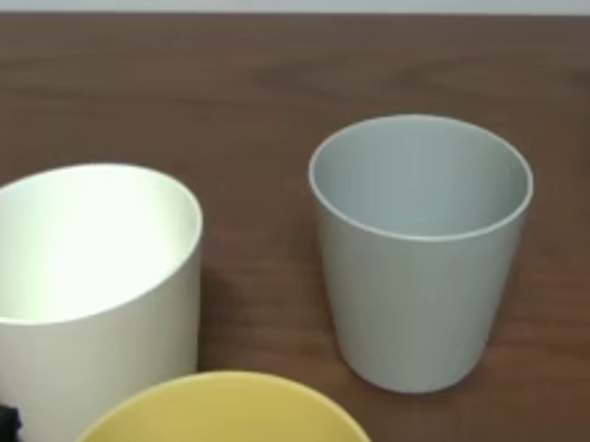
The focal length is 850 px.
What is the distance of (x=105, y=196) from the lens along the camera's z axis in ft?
0.978

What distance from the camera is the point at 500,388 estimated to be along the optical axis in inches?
12.54

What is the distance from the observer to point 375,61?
0.537 m

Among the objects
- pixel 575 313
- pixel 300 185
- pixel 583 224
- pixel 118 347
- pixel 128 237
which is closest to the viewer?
pixel 118 347

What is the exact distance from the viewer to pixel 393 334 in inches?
11.59

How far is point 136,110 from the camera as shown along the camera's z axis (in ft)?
1.627

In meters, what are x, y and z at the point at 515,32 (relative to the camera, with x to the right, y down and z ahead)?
(0.154, -0.131, 0.568)

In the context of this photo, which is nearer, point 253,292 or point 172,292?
point 172,292

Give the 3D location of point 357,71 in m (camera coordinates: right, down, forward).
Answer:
(0.040, -0.094, 0.527)

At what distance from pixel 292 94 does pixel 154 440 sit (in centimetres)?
31.1

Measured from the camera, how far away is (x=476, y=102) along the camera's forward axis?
492 mm

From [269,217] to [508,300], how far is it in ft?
0.399

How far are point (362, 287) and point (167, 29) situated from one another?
35.2 centimetres

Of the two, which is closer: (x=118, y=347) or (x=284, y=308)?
(x=118, y=347)

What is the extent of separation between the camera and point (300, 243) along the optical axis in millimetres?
393

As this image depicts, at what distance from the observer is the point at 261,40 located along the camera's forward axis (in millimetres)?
565

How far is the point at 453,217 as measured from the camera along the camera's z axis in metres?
0.326

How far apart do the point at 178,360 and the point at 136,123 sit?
0.229m

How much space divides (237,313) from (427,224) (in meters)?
0.087

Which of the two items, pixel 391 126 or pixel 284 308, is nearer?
pixel 391 126

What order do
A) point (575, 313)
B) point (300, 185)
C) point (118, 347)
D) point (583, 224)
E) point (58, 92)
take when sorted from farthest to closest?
point (58, 92), point (300, 185), point (583, 224), point (575, 313), point (118, 347)

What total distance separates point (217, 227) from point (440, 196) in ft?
0.402

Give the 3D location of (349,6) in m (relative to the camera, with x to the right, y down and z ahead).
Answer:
(0.039, -0.151, 0.587)
